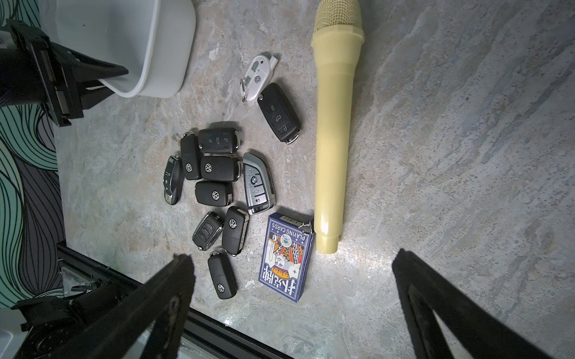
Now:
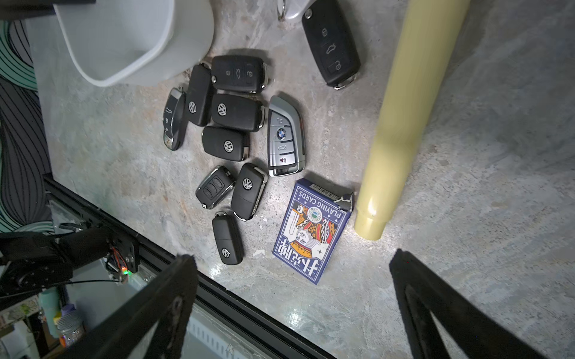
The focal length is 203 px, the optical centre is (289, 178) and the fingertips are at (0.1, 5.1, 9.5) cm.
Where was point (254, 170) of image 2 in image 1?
[237, 211]
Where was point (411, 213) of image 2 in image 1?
[358, 228]
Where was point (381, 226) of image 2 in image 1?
[334, 240]
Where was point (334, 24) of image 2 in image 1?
[277, 102]
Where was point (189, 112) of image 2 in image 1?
[186, 171]
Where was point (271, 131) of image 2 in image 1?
[246, 179]
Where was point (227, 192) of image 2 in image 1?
[218, 233]
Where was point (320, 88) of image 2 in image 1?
[278, 143]
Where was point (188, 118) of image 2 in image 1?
[185, 176]
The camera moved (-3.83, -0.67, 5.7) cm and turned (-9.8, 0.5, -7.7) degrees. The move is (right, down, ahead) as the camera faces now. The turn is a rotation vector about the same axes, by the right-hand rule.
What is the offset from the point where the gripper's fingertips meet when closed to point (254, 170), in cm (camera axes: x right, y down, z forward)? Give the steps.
Match in image 1: (237, 211)
Lens distortion: small
With the camera's turn undone = (237, 211) rotated by (9.8, -0.5, 7.7) degrees = (234, 169)
Parallax in x = 234 - 254 = -20 px
Pixels from centre = 234 - 289 = -55 px
Depth = (focal length · move right - pixels from centre · move ahead) / parallax = (203 · (-3.83) - (-55) · 5.7) / (-20) = (-777.49 - (-313.5)) / (-20) = -463.99 / (-20) = 23.2 cm
Right of the camera = (x - centre x) · depth / focal length = (254 - 289) · 23.2 / 203 = -4.0 cm
Down from the camera = (y - centre y) · depth / focal length = (170 - 178) · 23.2 / 203 = -0.9 cm
Offset = (right, down, depth) - fingertips = (-4.0, -0.9, 23.2) - (0.1, 5.1, 9.5) = (-4.1, -6.0, 13.7) cm
Between the fingers? no
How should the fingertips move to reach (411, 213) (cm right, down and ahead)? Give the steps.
Match in image 1: (358, 228)
Lens distortion: small
With the camera's turn undone = (358, 228) rotated by (9.8, -0.5, 7.7) degrees = (349, 201)
Parallax in x = 349 - 411 = -62 px
Pixels from centre = 349 - 289 = 60 px
Depth = (focal length · move right - pixels from centre · move ahead) / parallax = (203 · (-3.83) - 60 · 5.7) / (-62) = (-777.49 - 342) / (-62) = -1119.49 / (-62) = 18.1 cm
Right of the camera ≈ 11.0 cm
Down from the camera ≈ 3.0 cm
Offset = (right, down, depth) - fingertips = (11.0, 3.0, 18.1) - (0.1, 5.1, 9.5) = (10.9, -2.1, 8.6) cm
Between the fingers? no
